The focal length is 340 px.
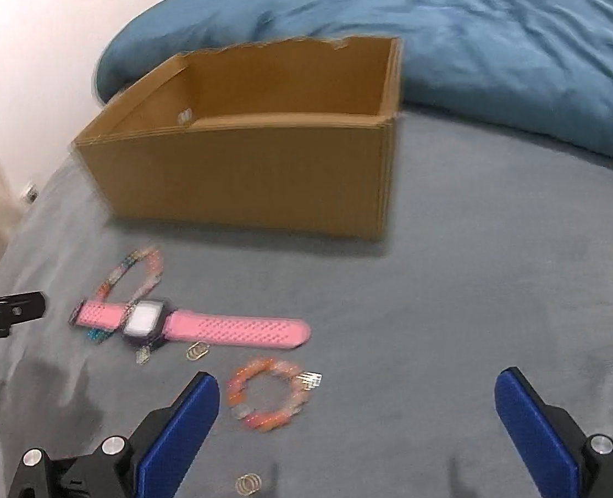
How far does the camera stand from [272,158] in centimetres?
23.1

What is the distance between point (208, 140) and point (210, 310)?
13.1cm

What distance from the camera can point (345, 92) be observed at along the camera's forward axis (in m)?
0.395

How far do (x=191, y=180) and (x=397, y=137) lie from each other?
0.781 ft

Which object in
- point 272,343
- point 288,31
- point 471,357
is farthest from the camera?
point 288,31

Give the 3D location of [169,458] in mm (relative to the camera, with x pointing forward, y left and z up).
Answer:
(71, 38, -53)

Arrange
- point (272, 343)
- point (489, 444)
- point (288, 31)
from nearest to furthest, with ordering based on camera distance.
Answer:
point (489, 444)
point (272, 343)
point (288, 31)

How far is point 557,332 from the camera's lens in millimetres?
195

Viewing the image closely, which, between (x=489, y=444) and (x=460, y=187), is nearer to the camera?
(x=489, y=444)

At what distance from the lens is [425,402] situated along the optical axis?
0.189m

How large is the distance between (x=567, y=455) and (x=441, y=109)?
17.57 inches

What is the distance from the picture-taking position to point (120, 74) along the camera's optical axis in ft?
2.137

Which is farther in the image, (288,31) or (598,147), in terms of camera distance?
(288,31)

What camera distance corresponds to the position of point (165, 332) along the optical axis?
24.9 centimetres

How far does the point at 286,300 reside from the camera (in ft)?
0.848

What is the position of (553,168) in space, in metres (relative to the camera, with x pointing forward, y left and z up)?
(0.306, -0.279, 0.101)

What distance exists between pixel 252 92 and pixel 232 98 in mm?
34

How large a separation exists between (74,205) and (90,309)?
0.226m

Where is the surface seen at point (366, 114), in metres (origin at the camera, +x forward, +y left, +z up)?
(0.411, -0.073, 0.177)

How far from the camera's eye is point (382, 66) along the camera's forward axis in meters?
0.355

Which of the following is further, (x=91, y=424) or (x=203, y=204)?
(x=203, y=204)

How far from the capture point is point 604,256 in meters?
0.224

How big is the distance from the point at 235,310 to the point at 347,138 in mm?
153
